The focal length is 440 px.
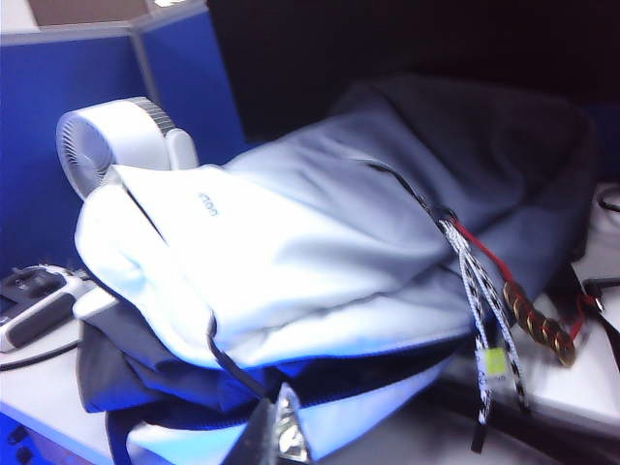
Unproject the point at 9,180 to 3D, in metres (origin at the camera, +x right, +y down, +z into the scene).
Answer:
(-0.548, -0.090, 0.790)

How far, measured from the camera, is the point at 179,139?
0.822 metres

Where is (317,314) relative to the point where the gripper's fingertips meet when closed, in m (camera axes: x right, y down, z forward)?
(0.010, 0.022, 0.217)

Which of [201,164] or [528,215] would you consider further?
[201,164]

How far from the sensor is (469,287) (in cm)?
30.8

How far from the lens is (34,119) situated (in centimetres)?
82.5

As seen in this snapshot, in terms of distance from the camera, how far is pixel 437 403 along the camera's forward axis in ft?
1.140

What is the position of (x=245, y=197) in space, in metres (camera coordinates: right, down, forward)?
(-0.059, -0.028, 0.369)

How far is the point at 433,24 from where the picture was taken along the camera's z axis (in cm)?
53.2

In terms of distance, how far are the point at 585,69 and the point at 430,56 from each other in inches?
6.72

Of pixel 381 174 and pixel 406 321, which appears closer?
pixel 406 321

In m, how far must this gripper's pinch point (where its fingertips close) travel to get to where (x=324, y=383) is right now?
0.233

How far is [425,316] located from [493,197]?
126 millimetres

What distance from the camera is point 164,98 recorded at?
1.048m

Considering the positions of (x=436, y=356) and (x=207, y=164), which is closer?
(x=436, y=356)

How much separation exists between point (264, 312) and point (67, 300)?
0.518 meters

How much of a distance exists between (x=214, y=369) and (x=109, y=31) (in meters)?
0.898

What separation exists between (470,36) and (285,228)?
35.2 cm

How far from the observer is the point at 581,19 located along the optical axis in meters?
0.456

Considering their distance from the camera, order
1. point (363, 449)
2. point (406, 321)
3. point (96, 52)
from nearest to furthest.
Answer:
point (406, 321)
point (363, 449)
point (96, 52)

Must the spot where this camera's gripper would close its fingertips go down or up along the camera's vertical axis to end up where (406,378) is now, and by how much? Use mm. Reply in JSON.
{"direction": "down", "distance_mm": 64}

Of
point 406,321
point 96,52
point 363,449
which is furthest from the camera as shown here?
point 96,52

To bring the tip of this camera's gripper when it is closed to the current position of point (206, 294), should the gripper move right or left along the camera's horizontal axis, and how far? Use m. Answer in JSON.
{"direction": "left", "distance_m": 0.069}

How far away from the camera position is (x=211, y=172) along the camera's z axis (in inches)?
15.56

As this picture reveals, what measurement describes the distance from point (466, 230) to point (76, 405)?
1.484ft

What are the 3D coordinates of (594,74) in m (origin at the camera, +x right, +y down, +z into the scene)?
(0.299, -0.168, 0.473)

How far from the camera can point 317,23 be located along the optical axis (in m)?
0.604
